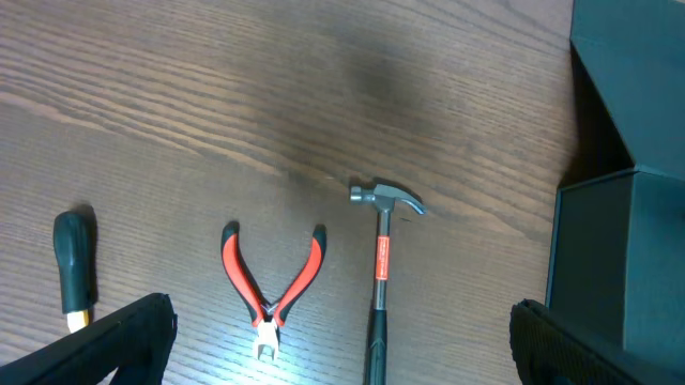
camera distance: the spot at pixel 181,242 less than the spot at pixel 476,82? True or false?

True

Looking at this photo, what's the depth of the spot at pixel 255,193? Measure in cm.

29.7 centimetres

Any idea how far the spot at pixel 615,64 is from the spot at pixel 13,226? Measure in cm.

56.2 centimetres

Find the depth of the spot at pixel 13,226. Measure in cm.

27.5 centimetres

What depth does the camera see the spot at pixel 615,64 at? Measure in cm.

34.4 centimetres

